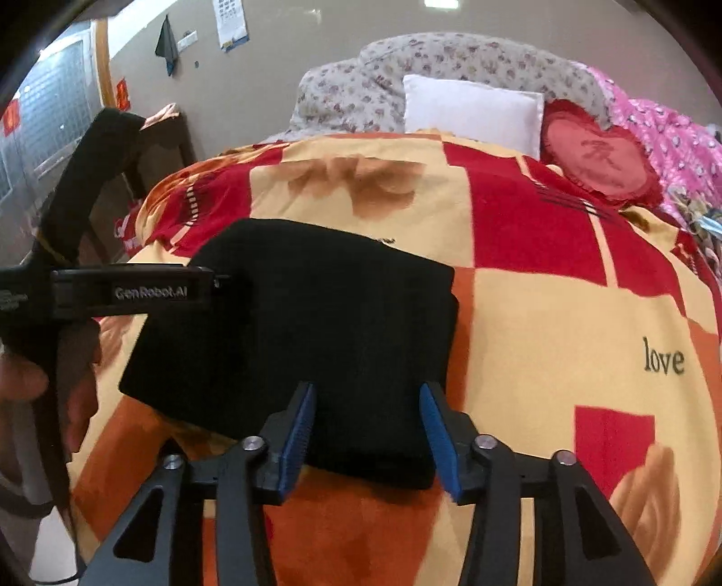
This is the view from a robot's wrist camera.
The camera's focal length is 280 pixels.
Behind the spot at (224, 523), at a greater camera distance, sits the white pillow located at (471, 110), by 0.482 m.
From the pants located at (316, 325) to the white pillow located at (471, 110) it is 0.725 m.
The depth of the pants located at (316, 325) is 0.150 m.
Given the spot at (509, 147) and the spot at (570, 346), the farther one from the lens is the spot at (509, 147).
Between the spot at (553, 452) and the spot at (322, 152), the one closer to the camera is the spot at (553, 452).
